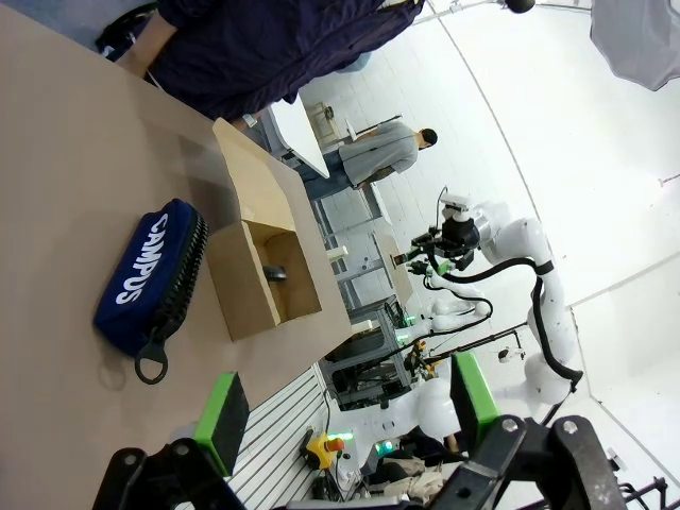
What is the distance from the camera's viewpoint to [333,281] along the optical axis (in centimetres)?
127.0

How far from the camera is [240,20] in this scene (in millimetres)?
624

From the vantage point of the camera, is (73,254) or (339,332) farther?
(339,332)

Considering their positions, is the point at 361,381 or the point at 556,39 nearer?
the point at 361,381

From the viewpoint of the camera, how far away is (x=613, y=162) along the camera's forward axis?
3.425m

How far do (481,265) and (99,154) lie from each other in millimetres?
4017

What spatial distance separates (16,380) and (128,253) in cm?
21.9

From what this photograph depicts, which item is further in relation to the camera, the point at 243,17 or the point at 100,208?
the point at 243,17

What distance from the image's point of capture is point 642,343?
3.377m

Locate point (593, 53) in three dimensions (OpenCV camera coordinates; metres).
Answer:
(3.006, -2.464, 3.403)

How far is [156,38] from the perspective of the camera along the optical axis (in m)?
0.626

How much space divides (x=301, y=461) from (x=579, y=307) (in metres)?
3.889

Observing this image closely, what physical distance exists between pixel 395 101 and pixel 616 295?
3.376 m

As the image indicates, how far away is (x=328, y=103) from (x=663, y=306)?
15.385 feet

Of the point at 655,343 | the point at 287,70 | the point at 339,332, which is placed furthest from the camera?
the point at 655,343

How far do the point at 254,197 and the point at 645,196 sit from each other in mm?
4462

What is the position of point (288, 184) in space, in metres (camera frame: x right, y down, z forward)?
(-0.160, -0.234, 1.161)

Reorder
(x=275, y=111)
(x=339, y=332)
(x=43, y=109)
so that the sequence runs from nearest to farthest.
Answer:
(x=43, y=109)
(x=339, y=332)
(x=275, y=111)

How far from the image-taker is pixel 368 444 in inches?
40.58

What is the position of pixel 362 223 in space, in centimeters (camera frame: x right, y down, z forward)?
(23.7, -39.7, 411.2)

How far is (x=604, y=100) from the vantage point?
3409mm

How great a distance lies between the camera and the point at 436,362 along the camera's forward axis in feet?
10.004

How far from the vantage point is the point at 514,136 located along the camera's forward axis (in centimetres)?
379.5
